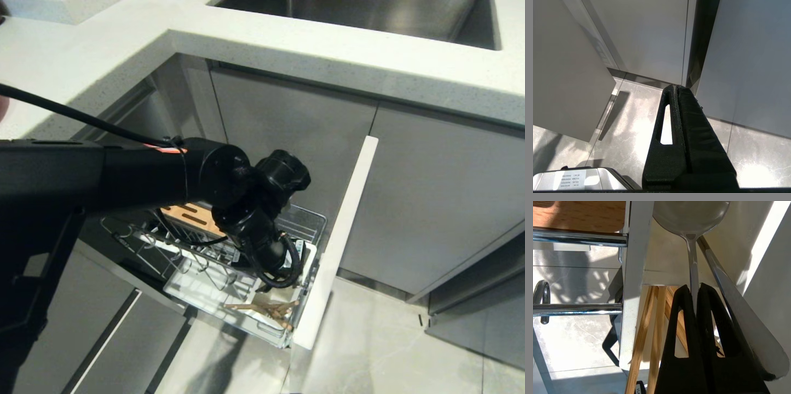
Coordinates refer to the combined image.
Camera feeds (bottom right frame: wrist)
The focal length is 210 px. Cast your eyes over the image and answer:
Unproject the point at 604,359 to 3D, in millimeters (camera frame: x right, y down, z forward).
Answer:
(-292, 321, 1111)

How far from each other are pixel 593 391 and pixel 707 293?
136.7cm

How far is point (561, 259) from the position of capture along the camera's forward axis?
2.402 feet

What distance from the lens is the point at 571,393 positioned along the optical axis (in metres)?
1.26

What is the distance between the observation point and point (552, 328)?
36.26 inches

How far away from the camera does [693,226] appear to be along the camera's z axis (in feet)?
0.44

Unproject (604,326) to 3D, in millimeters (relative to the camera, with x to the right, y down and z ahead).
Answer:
(-255, 127, 959)

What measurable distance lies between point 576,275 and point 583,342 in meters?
0.37

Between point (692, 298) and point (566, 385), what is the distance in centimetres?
130.5

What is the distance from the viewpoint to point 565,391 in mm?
1235

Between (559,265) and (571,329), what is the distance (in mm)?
314

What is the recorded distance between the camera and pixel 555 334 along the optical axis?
94.5 cm

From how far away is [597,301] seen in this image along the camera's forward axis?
86.7cm

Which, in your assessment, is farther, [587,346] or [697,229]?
[587,346]

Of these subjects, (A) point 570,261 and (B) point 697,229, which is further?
(A) point 570,261

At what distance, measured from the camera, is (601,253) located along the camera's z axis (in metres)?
0.74

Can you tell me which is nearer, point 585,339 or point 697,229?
point 697,229
